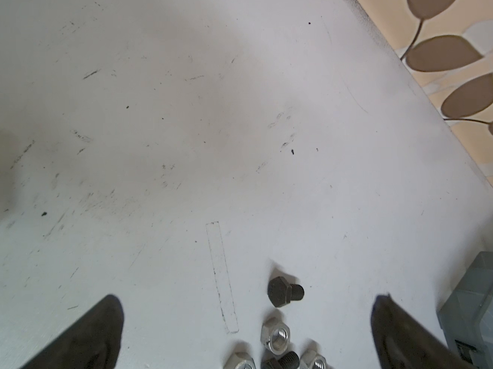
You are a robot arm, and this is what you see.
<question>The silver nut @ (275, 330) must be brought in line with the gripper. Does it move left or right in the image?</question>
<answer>left</answer>
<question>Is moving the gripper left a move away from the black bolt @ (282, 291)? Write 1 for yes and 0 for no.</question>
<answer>1</answer>
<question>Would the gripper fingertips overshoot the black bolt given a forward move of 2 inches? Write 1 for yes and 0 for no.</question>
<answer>0</answer>
